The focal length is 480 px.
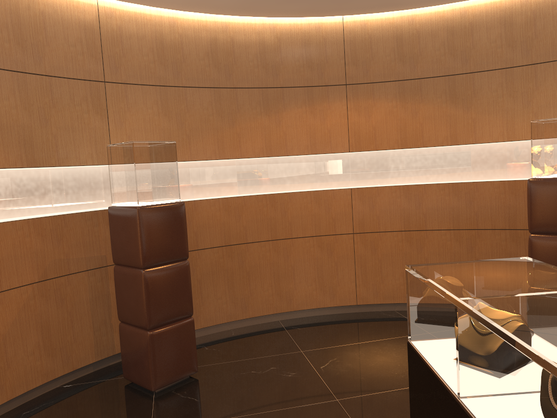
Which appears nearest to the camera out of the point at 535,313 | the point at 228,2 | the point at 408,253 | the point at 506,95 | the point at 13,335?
the point at 535,313

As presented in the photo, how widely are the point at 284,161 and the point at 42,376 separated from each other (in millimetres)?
3074

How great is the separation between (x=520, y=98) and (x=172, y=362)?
419 centimetres

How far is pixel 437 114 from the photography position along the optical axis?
5.24 metres

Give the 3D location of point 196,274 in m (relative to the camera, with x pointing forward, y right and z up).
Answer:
(5.01, -0.86, -0.67)

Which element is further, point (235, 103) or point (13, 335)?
point (235, 103)

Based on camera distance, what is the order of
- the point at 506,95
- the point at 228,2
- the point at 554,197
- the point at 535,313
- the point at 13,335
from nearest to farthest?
the point at 535,313, the point at 13,335, the point at 554,197, the point at 228,2, the point at 506,95

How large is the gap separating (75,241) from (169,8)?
7.73ft

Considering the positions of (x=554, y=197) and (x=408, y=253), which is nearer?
(x=554, y=197)

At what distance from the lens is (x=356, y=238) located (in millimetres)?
5489

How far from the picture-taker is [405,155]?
5.36 metres

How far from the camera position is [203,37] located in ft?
16.2

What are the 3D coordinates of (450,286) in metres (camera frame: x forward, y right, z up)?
(1.89, 0.67, -0.30)

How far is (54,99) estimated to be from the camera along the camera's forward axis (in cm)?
401

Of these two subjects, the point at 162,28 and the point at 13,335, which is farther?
the point at 162,28

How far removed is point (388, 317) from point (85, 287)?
317 cm

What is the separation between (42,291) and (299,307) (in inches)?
106

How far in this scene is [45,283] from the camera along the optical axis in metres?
3.94

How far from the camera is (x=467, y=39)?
506 centimetres

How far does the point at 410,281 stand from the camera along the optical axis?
88.8 inches

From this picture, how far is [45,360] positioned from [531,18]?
17.9ft

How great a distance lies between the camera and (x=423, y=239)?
5.40 meters

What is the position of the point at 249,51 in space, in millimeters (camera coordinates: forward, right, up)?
(5142, -304, 1679)
